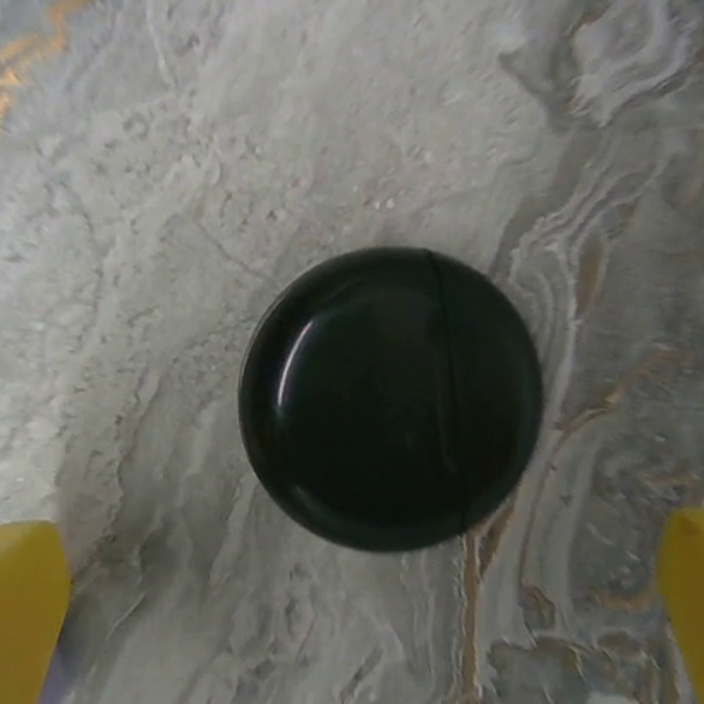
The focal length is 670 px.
- Would the black charging case located at 388,399 make it through a 30 millimeters-wide passage?
= nope
- What is the distance between the camera and the marble table located at 146,138 in mm? Just the number.
= 112
- How distant is the marble table located at 146,138 from the black charging case located at 388,399 in mm? Just the number.
= 59
